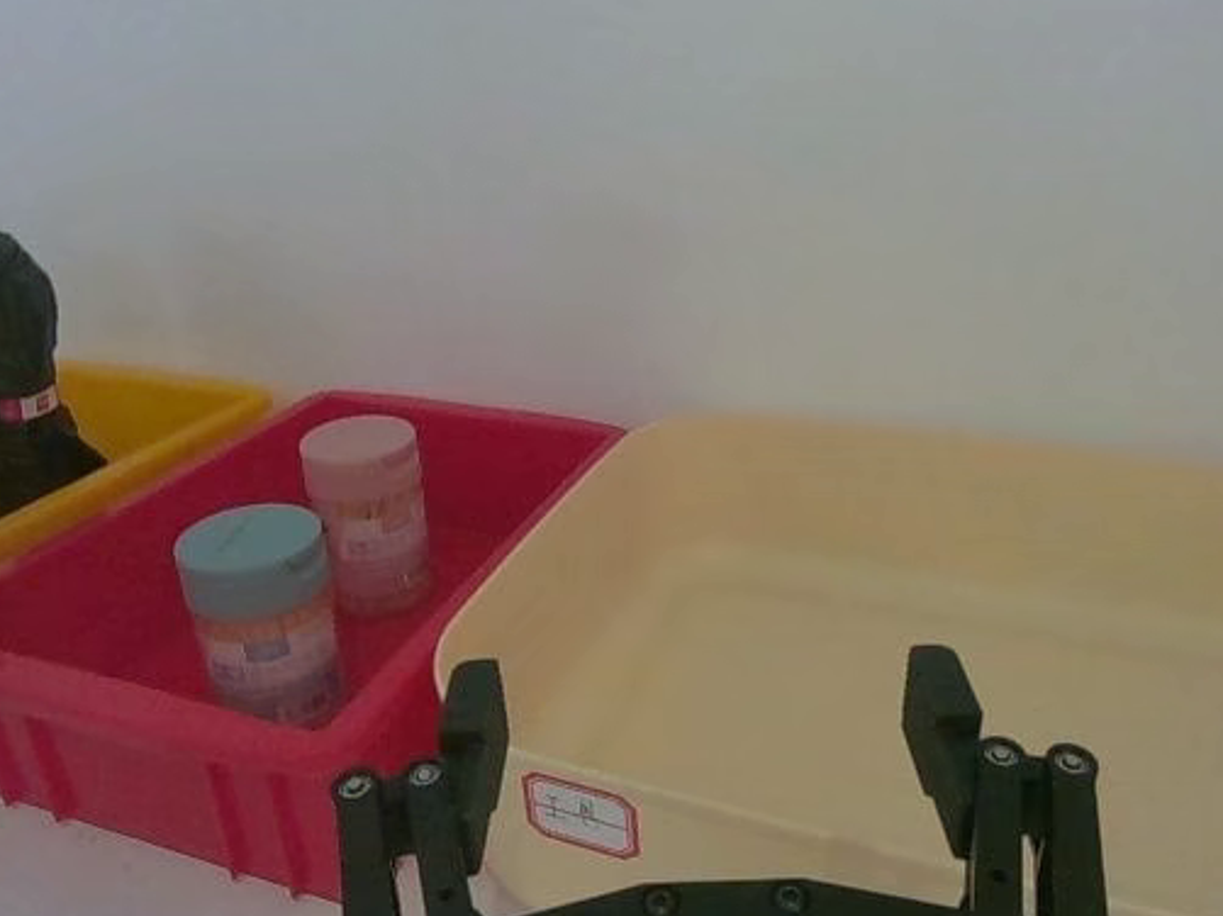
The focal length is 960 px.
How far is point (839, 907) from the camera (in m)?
0.111
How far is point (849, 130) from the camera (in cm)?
39.7
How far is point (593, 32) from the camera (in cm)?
40.7
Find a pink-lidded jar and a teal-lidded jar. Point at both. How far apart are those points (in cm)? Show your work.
Pink-lidded jar: at (356, 459), depth ≈ 39.8 cm
Teal-lidded jar: at (254, 561), depth ≈ 32.2 cm
Difference in the image plane ≈ 3.7 cm
Depth difference = 39.8 - 32.2 = 7.6 cm
Total distance = √(difference in the image plane² + depth difference²) = √(3.7² + 7.6²) = 8.5 cm
